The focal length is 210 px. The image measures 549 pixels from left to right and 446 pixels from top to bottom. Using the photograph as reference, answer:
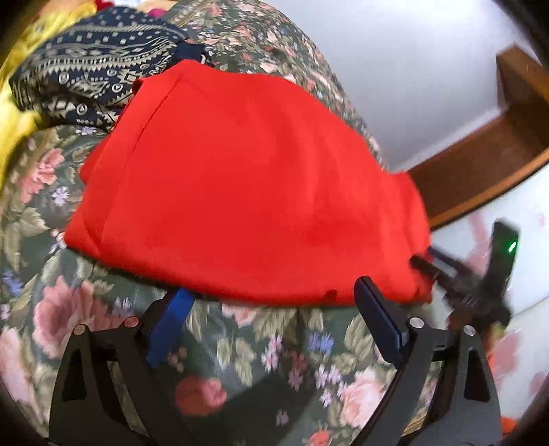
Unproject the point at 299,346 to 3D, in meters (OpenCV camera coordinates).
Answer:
(0.016, 0.084, 0.124)

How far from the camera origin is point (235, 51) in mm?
276

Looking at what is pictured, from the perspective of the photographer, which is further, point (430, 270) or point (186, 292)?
point (430, 270)

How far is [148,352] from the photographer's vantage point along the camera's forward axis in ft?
0.179

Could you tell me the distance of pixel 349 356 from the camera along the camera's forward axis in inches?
5.57

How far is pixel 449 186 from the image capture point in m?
1.521

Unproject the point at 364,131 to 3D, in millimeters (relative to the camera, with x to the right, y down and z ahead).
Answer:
(259, -258, 535)

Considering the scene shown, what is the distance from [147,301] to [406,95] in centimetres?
202.7

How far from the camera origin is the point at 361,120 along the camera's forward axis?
0.578 meters

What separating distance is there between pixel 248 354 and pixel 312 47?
31.70 inches

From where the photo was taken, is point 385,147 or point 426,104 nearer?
point 426,104

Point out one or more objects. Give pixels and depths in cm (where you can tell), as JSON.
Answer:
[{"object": "floral bedspread", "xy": [240, 356], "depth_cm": 9.8}, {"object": "red garment", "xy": [246, 185]}, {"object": "navy patterned cloth", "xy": [93, 75]}]

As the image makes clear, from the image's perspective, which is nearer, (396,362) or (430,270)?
(396,362)

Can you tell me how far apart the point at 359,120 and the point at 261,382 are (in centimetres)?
66.6

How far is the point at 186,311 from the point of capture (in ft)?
0.293

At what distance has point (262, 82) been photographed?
203 mm

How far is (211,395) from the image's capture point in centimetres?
7.6

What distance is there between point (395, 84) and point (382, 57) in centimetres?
28.1
